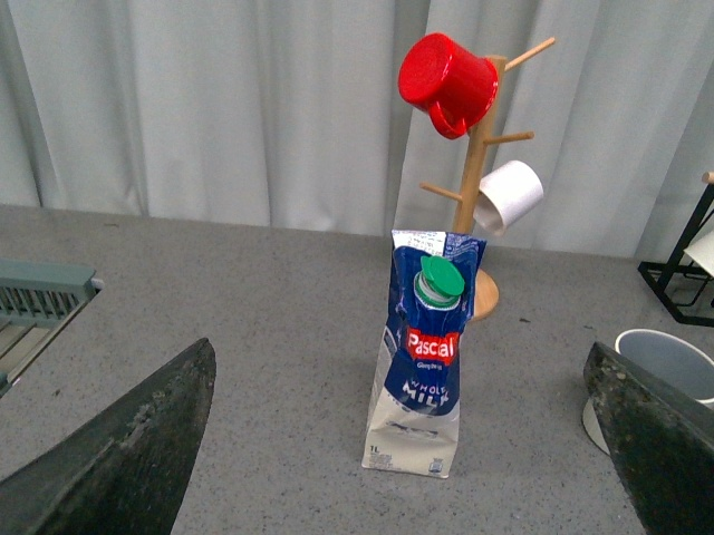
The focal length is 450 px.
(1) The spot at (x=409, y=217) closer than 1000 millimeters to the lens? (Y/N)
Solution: Y
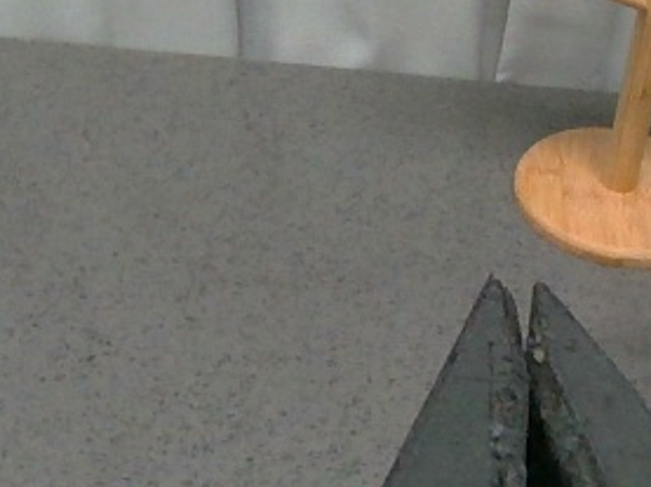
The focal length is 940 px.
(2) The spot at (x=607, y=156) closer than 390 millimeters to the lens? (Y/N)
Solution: N
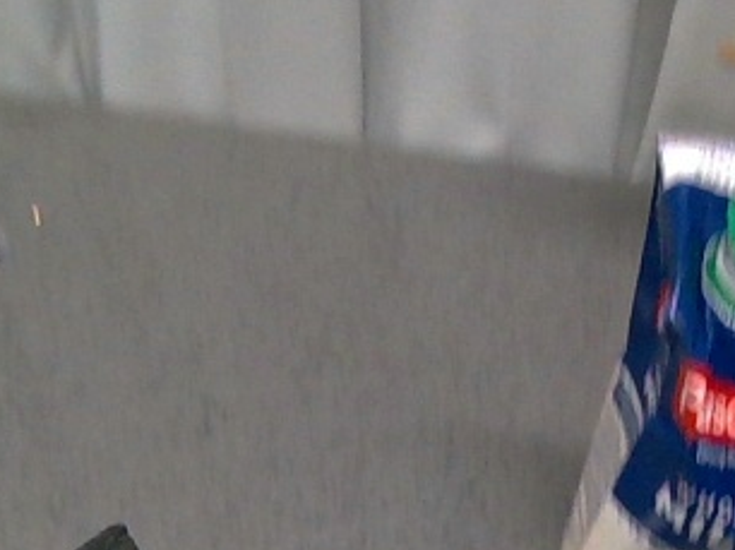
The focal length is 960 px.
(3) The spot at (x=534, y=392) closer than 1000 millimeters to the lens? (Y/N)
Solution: Y
